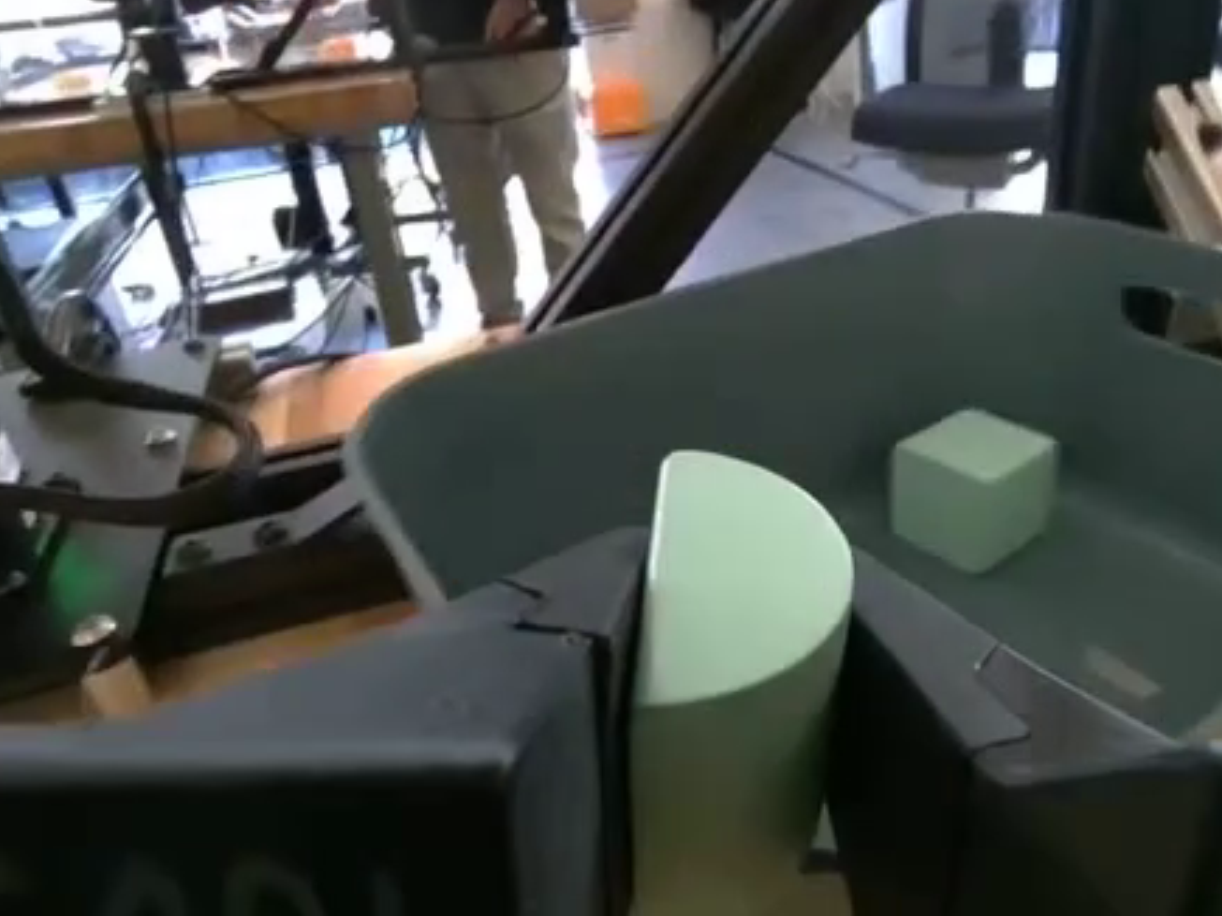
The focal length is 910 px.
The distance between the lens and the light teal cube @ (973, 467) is 238mm.
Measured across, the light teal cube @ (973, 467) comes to 45mm.
